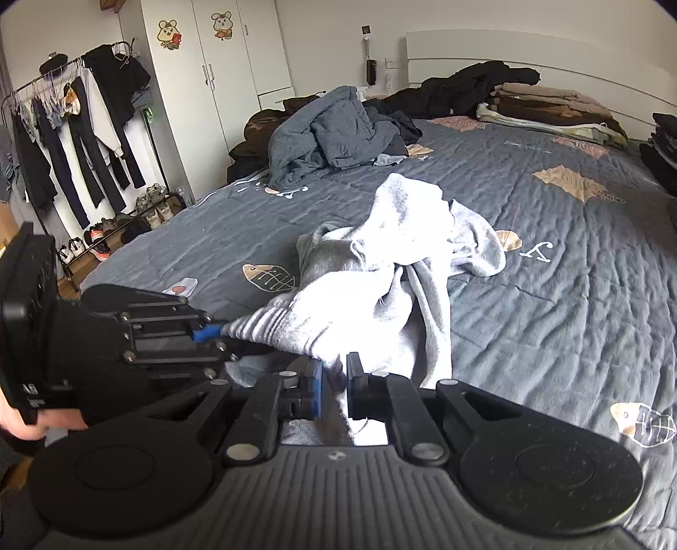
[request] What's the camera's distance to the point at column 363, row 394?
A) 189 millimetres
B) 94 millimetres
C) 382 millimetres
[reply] B)
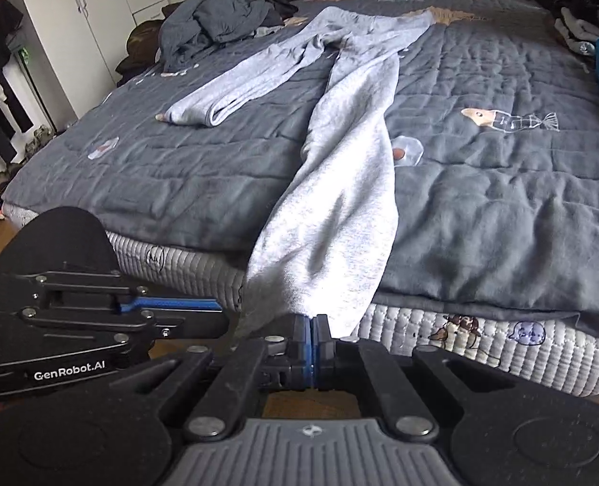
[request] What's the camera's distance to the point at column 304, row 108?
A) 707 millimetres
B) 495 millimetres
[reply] B)
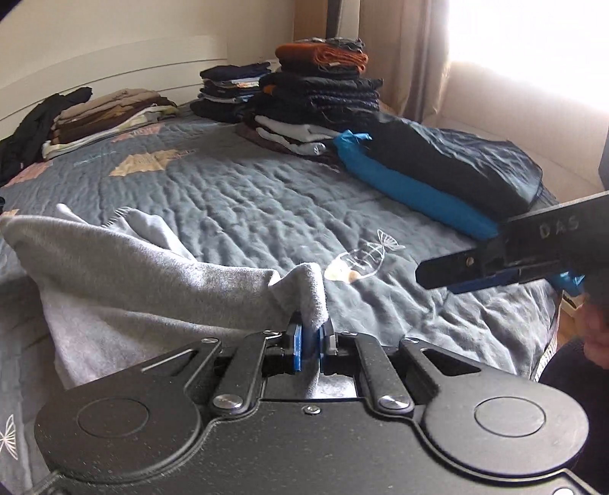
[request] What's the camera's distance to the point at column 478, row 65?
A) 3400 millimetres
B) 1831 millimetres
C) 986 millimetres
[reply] C)
